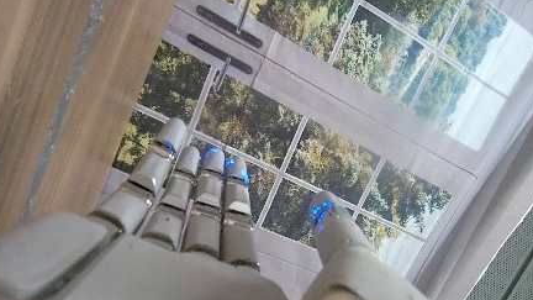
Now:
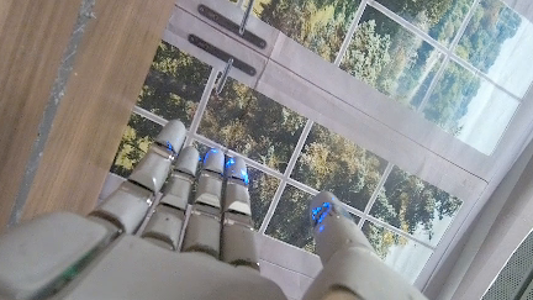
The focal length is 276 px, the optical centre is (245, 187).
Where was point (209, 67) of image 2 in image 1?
[207, 65]
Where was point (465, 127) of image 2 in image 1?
[454, 124]
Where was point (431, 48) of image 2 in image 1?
[420, 47]
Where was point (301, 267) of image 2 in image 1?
[297, 259]
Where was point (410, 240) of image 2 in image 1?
[402, 232]
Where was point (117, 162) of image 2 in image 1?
[119, 157]
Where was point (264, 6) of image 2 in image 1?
[260, 7]
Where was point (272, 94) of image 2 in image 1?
[268, 92]
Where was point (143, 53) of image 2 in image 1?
[145, 53]
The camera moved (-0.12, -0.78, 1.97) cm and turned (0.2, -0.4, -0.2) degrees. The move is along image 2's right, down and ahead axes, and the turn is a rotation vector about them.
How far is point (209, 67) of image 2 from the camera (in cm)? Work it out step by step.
In image 1: (207, 65)
Lens distortion: small, but non-square pixels can throw off triangulation
Estimated depth ≈ 47.1 cm
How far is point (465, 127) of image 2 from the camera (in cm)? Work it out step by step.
In image 1: (454, 124)
Lens distortion: small
With the camera's turn undone = (454, 124) rotated by (-0.2, 0.4, 0.2) degrees = (457, 125)
Disparity in x = 457 - 465 = -8 px, too small to triangulate
Estimated depth ≈ 56.2 cm
